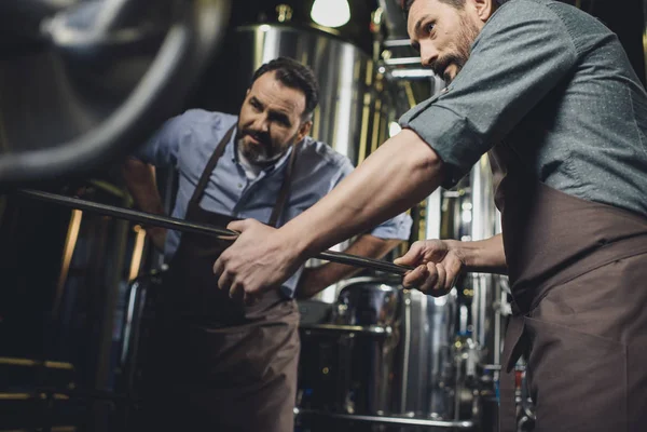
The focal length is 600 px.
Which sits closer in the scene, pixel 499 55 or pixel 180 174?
pixel 499 55

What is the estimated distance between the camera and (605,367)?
1032mm

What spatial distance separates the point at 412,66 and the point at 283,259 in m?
3.34

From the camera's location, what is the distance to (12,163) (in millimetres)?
547

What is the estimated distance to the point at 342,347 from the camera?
287 cm

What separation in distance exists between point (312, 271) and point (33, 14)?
2086mm

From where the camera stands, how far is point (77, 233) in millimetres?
5855

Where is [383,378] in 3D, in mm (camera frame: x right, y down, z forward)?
(284, 771, 2836)

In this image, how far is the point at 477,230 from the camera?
3816 mm

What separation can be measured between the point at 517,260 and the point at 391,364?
1702mm

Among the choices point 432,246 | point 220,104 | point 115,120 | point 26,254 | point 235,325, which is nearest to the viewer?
point 115,120

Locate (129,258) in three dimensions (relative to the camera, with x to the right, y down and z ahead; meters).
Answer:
(-2.48, 0.55, 7.66)

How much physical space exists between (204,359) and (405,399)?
111 centimetres

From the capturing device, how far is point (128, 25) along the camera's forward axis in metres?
0.54

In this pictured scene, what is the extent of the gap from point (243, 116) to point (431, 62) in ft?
4.24

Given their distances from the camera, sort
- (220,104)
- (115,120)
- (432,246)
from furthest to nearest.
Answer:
(220,104), (432,246), (115,120)

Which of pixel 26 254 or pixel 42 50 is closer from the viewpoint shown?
pixel 42 50

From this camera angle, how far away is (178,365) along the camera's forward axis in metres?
2.22

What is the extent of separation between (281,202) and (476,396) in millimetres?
1515

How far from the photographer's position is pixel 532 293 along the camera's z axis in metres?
1.23

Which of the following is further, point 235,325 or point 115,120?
point 235,325

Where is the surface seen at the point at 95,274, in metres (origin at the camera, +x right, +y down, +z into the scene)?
(-2.34, 0.60, 6.12)

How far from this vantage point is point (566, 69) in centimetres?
116
